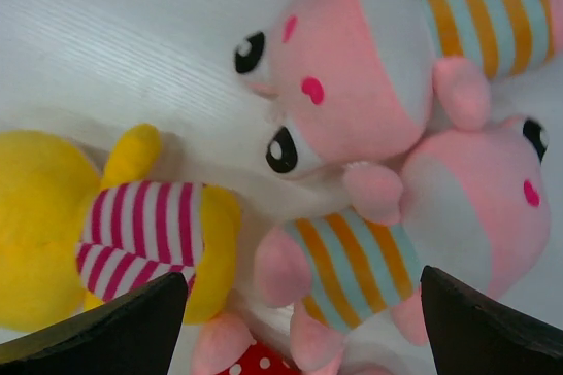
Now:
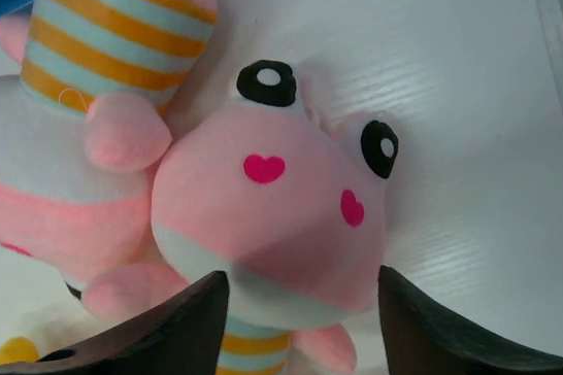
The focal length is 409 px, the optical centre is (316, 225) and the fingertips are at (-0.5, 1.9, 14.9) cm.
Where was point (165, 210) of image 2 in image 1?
[464, 168]
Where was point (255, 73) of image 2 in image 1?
[538, 131]
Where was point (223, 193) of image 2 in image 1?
[509, 192]
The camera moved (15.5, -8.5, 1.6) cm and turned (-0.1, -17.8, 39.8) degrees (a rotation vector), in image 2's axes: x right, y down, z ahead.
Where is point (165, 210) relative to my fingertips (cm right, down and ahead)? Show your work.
Same point in image 1: (464, 168)
Lens distortion: small
With the camera's turn undone = (464, 168) rotated by (0.1, 17.8, -39.8) degrees = (531, 17)
Shift in x = 531 - 165 = 366 px
Pixels from centre = 531 - 316 = 215 px
Depth = (focal length * move right - pixels from centre * move ahead) / shift = (409 * 15.5 - 215 * 1.6) / 366 = (6339.5 - 344) / 366 = 5995.5 / 366 = 16.4 cm
Right of the camera = (x - centre x) * depth / focal length = (165 - 316) * 16.4 / 409 = -6.1 cm
Down from the camera = (y - centre y) * depth / focal length = (210 - 225) * 16.4 / 409 = -0.6 cm
From the fingertips = (right, down, depth) - fingertips = (-6.1, -0.6, 16.4) - (-0.5, 1.9, 14.9) = (-5.6, -2.5, 1.5) cm
Between the fingers? no
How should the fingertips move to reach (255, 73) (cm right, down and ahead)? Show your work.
Same point in image 1: (538, 131)
Lens distortion: small
With the camera's turn undone = (538, 131) rotated by (0.1, 17.8, -39.8) degrees = (579, -84)
Shift in x = 579 - 255 = 324 px
Pixels from centre = 579 - 316 = 263 px
Depth = (focal length * move right - pixels from centre * move ahead) / shift = (409 * 15.5 - 263 * 1.6) / 324 = (6339.5 - 420.8) / 324 = 5918.7 / 324 = 18.3 cm
Right of the camera = (x - centre x) * depth / focal length = (255 - 316) * 18.3 / 409 = -2.7 cm
Down from the camera = (y - centre y) * depth / focal length = (73 - 225) * 18.3 / 409 = -6.8 cm
From the fingertips = (right, down, depth) - fingertips = (-2.7, -6.8, 18.3) - (-0.5, 1.9, 14.9) = (-2.2, -8.7, 3.4) cm
Between the fingers? no
